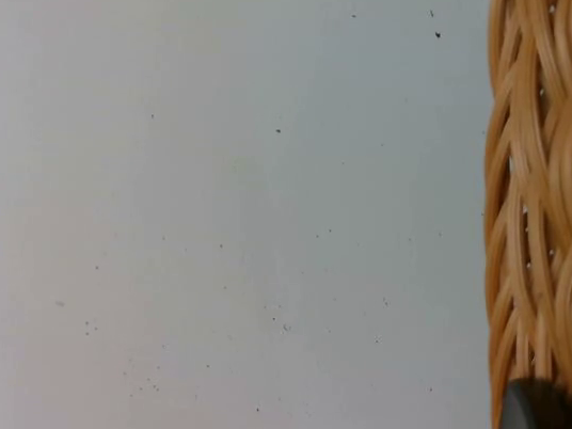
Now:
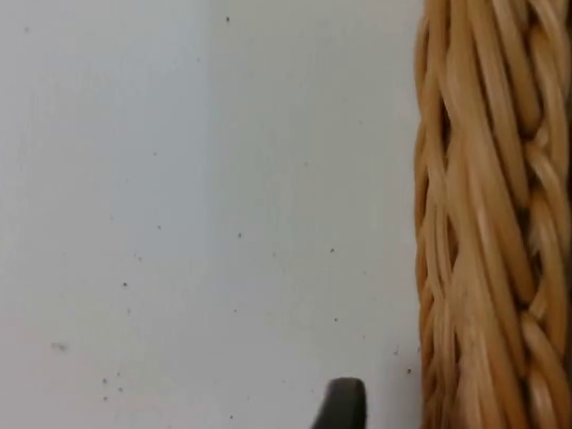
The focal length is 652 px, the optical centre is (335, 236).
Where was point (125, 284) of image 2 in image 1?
[94, 269]
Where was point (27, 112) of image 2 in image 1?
[38, 177]
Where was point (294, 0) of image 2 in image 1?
[187, 108]
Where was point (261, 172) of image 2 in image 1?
[171, 204]
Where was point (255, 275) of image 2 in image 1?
[170, 263]
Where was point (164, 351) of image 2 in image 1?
[118, 306]
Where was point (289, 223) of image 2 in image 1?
[189, 233]
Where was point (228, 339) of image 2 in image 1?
[155, 300]
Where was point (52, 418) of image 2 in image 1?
[55, 343]
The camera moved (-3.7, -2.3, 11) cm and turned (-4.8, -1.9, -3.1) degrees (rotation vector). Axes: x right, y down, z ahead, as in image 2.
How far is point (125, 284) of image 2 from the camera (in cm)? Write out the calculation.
Same point in image 1: (94, 269)
Lens distortion: small
Corrected for the turn = (94, 269) rotated by (4.8, 1.9, 3.1) degrees = (118, 202)
Parallax in y = 202 - 284 = -82 px
Pixels from centre = 202 - 236 = -34 px
Depth = (focal length * move down - pixels from centre * move ahead) / parallax = (652 * (-2.3) - (-34) * 11) / (-82) = (-1499.6 - (-374)) / (-82) = -1125.6 / (-82) = 13.7 cm
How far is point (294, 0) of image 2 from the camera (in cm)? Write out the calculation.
Same point in image 1: (187, 108)
Lens distortion: small
Corrected for the turn = (187, 108) rotated by (4.8, 1.9, 3.1) degrees = (215, 44)
Parallax in x = 215 - 294 = -79 px
Pixels from centre = 215 - 335 = -120 px
Depth = (focal length * move right - pixels from centre * move ahead) / parallax = (652 * (-3.7) - (-120) * 11) / (-79) = (-2412.4 - (-1320)) / (-79) = -1092.4 / (-79) = 13.8 cm
